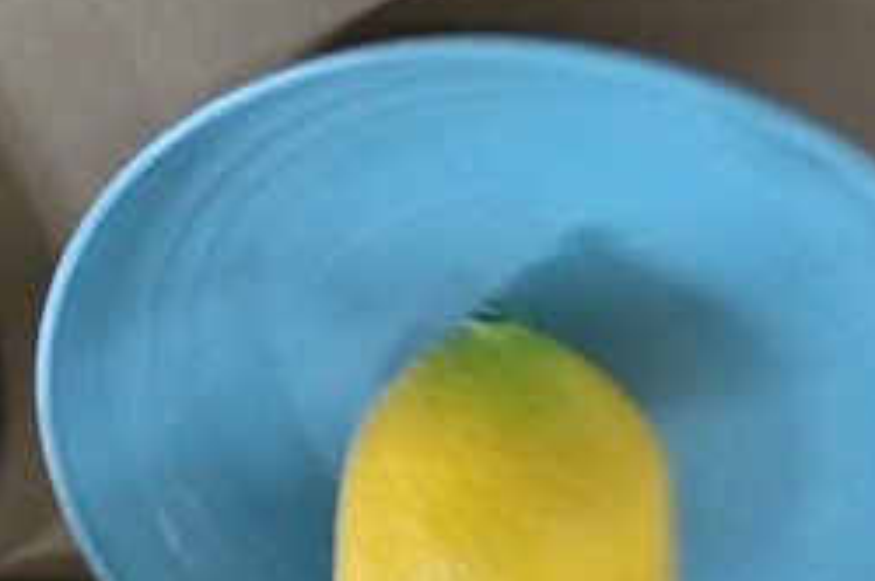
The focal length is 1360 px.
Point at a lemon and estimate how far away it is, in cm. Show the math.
Pixel: (498, 551)
Opposite edges: (334, 551), (673, 551)
Span in the image = 673 - 334 = 339 px
Actual span ≈ 6.2 cm
Depth = focal length * actual span / span in the image = 1360 * 6.2 / 339 = 24.9 cm
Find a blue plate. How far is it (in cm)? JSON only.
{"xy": [824, 355], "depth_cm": 25.8}
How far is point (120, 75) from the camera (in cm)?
27.3
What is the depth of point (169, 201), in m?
0.26
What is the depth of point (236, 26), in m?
0.26
